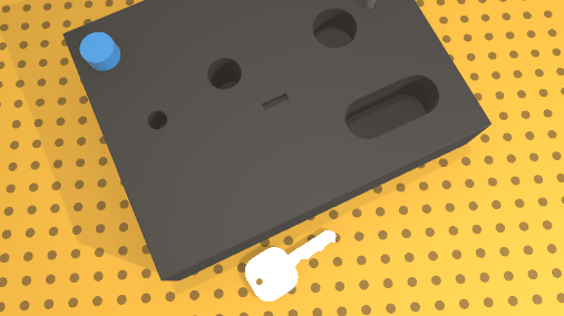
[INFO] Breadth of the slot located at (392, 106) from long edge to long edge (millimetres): 25 millimetres
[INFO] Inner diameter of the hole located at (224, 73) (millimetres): 20 millimetres
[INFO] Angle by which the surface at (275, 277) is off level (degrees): 0 degrees
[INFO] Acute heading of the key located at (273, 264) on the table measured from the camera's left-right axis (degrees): 32 degrees
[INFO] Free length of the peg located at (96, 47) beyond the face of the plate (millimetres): 10 millimetres
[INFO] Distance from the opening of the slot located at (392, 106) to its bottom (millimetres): 26 millimetres
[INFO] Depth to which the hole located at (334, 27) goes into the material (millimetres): 19 millimetres
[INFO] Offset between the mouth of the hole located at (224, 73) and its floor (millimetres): 31 millimetres
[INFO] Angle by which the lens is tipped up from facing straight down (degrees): 16 degrees
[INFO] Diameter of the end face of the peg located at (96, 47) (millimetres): 19 millimetres
